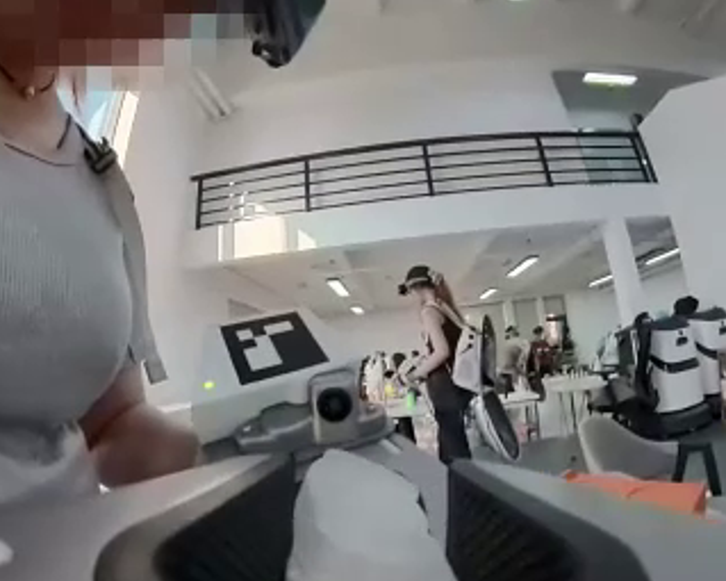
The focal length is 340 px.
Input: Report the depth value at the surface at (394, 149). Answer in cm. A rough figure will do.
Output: 414 cm
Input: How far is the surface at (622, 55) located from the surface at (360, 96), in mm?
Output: 4321 mm
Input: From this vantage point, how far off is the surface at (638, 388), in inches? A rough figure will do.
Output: 91 in
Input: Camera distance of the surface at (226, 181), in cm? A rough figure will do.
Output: 434 cm
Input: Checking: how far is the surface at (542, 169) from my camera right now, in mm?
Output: 3893 mm
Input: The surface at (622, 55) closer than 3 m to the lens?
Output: nope
